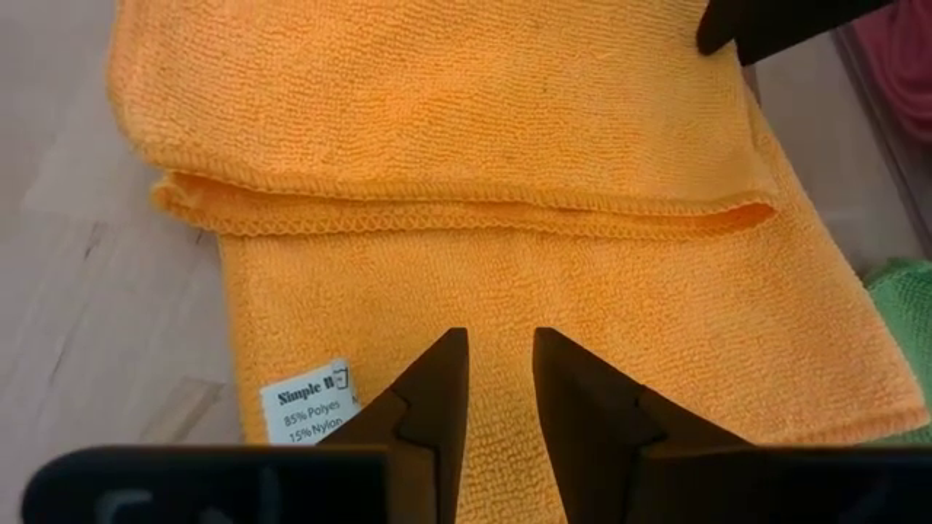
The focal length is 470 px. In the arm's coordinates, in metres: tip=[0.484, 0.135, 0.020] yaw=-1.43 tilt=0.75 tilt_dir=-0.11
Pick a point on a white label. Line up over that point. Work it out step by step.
White label: at (313, 408)
Going straight down, the gripper lands at: (483, 359)
Gap right in the picture ~ -0.043 m
Gap up in the picture ~ -0.013 m
Picture right, in the arm's axes = (cos(yaw), sin(yaw)) = (cos(-1.43), sin(-1.43)) = (0.140, -0.990)
Picture up, in the arm's axes = (-sin(yaw), cos(yaw)) = (0.990, 0.140)
Move = gap right * picture right + gap up * picture up = -0.043 * (0.140, -0.990) + (-0.013) * (0.990, 0.140) = (-0.019, 0.041) m
New position = tip + move = (0.484, 0.135) + (-0.019, 0.041) = (0.465, 0.176) m
Length of the move = sqrt((-0.019)**2 + 0.041**2) = 0.045 m
Lined up before the move (within 0.02 m)? 0.045 >= 0.02, so no
